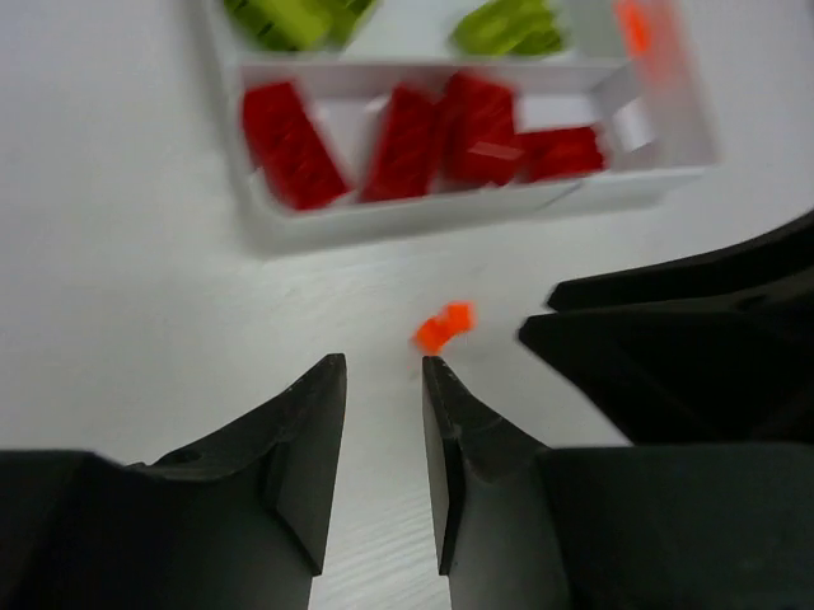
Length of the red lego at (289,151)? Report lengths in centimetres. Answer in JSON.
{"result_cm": 6.4}
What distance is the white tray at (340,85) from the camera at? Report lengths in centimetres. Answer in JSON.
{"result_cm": 26.6}
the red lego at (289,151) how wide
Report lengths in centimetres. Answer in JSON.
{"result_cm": 3.3}
